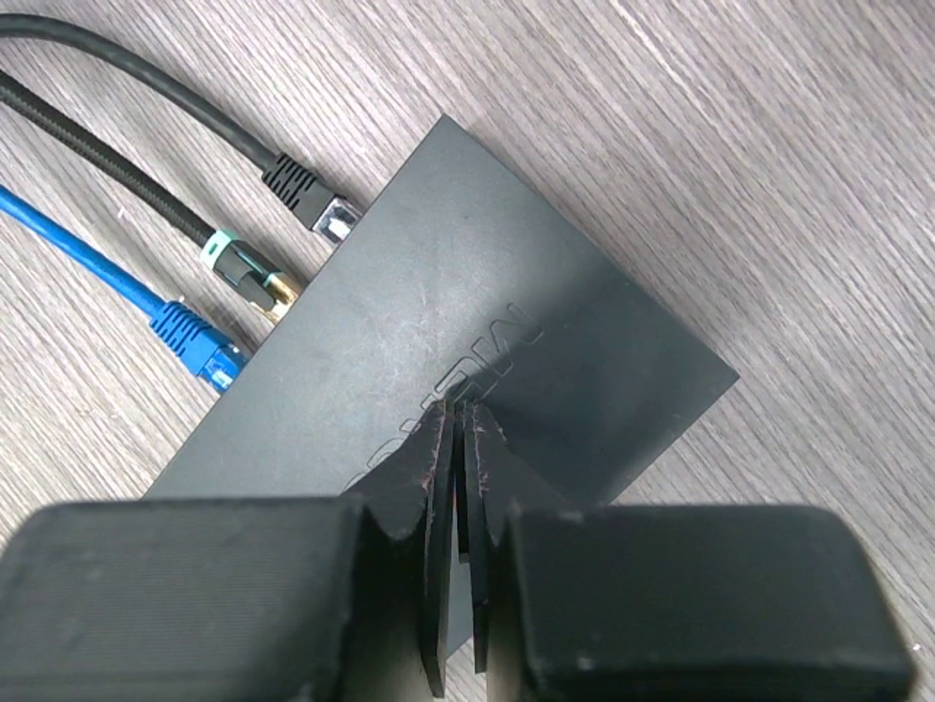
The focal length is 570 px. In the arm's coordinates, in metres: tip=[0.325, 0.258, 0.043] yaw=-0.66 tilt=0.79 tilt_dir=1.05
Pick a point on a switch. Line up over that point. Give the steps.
Switch: at (555, 337)
Where the gripper would land: (459, 419)
Gap right in the image ~ 0.025 m
Gap up in the image ~ 0.022 m
Image right, in the arm's axes = (cos(yaw), sin(yaw)) = (cos(-0.66), sin(-0.66)) = (0.790, -0.613)
Image up, in the arm's axes = (-sin(yaw), cos(yaw)) = (0.613, 0.790)
Move = gap right * image right + gap up * image up = 0.025 * (0.790, -0.613) + 0.022 * (0.613, 0.790) = (0.033, 0.002) m
Goal = tip + move = (0.325, 0.258) + (0.033, 0.002) = (0.358, 0.260) m
Length of the move = sqrt(0.033**2 + 0.002**2) = 0.033 m
Lined up before moving (within 0.02 m)? 0.033 >= 0.02, so no
